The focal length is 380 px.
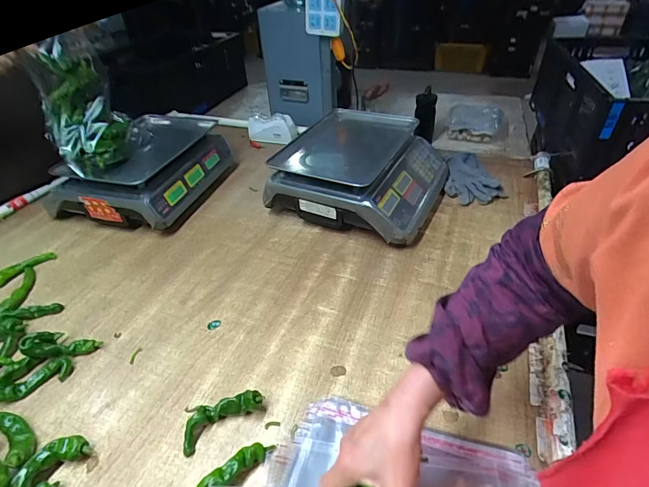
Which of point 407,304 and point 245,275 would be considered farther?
point 245,275

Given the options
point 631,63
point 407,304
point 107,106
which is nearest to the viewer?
point 407,304

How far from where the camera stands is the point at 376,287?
2.227 feet

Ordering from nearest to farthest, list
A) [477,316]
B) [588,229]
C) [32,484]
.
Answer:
[588,229] < [477,316] < [32,484]

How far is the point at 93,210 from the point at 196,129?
35.1 centimetres

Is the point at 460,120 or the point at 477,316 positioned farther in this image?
the point at 460,120

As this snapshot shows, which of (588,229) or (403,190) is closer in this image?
(588,229)

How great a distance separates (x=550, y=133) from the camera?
1.124 meters

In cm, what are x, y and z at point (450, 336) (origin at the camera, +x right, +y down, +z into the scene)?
(11.4, 8.4, 34.3)

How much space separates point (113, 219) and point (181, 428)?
54.8 cm

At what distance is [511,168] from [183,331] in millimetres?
867

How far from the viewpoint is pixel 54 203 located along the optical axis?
894 millimetres

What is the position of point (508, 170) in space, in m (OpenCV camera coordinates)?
(0.469, -0.185, 0.968)

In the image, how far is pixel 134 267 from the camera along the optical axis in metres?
0.769

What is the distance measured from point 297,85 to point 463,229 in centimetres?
80.7

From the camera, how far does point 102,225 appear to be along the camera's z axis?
2.903 feet

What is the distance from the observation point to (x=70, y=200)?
2.775 feet

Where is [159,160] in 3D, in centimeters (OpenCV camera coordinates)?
(-41.2, -20.8, 95.0)

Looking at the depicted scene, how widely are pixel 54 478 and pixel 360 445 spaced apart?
1.299ft

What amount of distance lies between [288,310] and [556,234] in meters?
0.433

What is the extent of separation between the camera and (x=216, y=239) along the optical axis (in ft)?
2.697

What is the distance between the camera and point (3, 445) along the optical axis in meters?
0.506

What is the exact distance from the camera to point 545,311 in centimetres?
34.9
